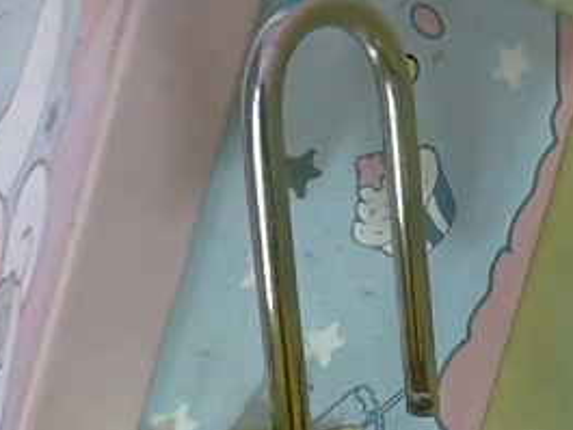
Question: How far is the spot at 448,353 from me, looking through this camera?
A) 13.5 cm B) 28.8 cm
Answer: A)

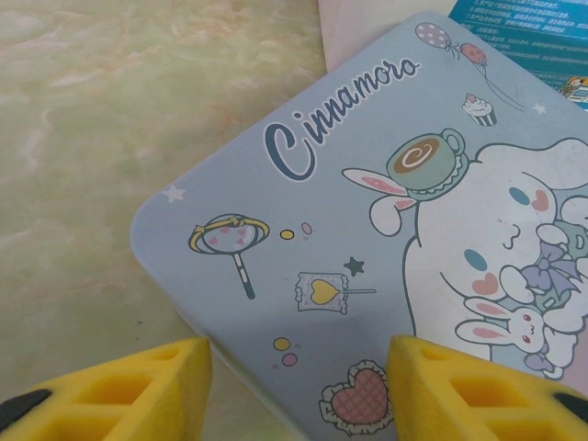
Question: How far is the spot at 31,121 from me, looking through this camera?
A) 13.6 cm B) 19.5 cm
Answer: B)

